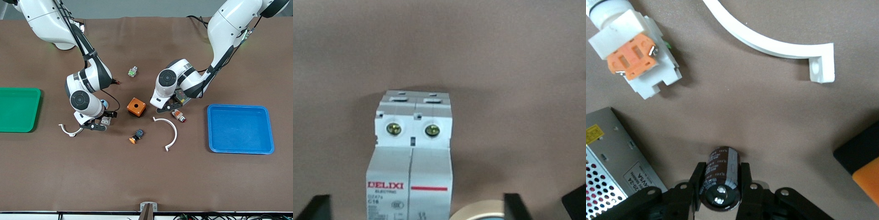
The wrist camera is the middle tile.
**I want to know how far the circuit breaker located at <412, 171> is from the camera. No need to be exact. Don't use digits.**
Thirteen centimetres.

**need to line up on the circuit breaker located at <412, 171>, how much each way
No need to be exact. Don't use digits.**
Zero centimetres left, three centimetres up.

